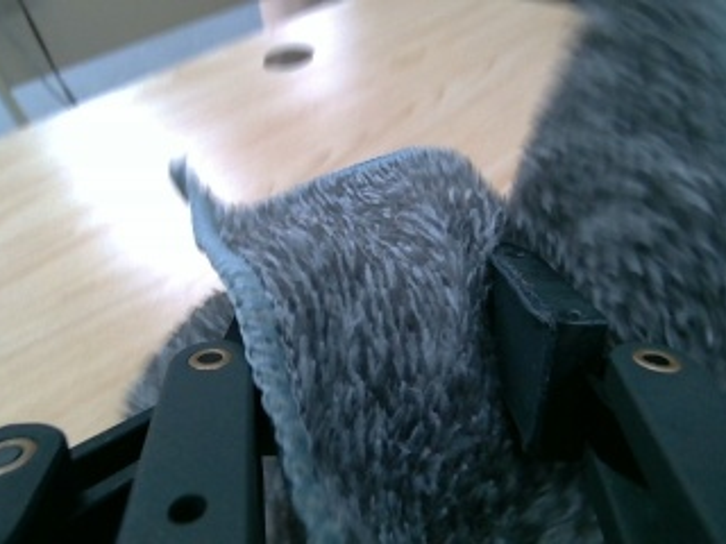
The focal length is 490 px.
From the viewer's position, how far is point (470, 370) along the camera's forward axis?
0.093m

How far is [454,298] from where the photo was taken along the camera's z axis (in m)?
0.095

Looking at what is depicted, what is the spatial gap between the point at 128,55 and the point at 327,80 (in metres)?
1.356

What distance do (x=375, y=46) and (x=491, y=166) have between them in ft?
0.732

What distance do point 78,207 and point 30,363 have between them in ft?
0.429

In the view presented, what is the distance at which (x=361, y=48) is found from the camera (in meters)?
0.472

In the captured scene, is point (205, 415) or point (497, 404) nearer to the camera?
point (205, 415)

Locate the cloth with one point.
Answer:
(370, 259)

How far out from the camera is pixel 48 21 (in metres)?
1.287

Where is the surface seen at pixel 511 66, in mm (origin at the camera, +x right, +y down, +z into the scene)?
(124, -172, 414)

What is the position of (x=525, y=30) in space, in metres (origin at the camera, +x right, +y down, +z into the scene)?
(0.152, -0.227, 0.464)

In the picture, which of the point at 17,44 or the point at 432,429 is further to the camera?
the point at 17,44

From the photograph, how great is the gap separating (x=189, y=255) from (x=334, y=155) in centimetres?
12.4

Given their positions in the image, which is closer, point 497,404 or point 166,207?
point 497,404

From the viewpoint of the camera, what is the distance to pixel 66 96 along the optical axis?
1400 millimetres

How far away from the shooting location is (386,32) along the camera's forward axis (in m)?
0.492

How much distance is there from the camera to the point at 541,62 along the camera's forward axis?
41.5 cm

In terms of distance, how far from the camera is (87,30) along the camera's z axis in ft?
4.467
